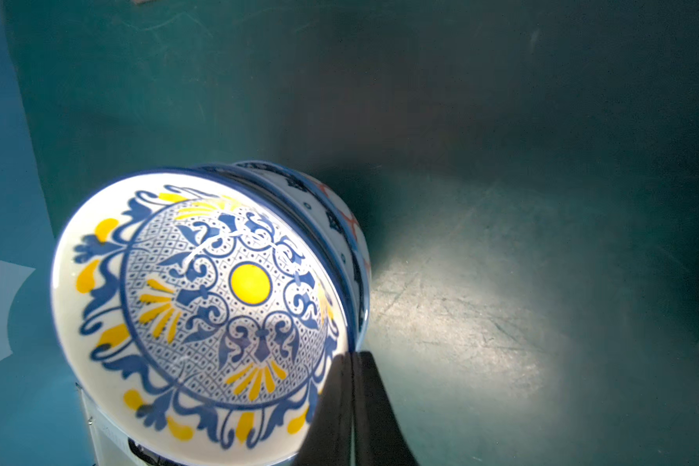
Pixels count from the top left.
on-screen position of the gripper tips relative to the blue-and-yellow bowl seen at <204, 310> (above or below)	below
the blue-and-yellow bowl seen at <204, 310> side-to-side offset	left 8 cm
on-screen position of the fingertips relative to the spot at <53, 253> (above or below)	below
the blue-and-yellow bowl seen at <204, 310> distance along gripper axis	5 cm
